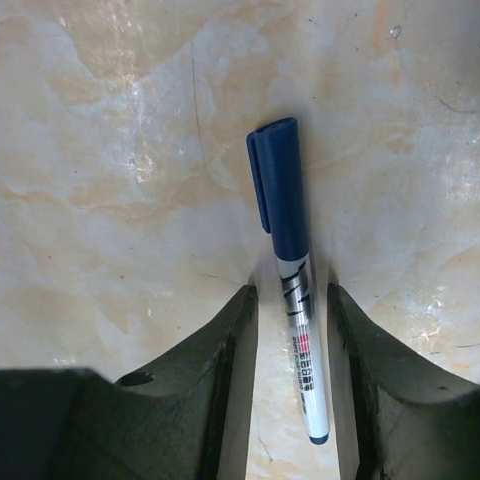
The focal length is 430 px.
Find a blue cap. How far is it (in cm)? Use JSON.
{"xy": [274, 139], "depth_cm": 11.2}
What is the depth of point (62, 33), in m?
0.108
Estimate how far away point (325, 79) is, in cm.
11.1
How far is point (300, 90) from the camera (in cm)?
11.3
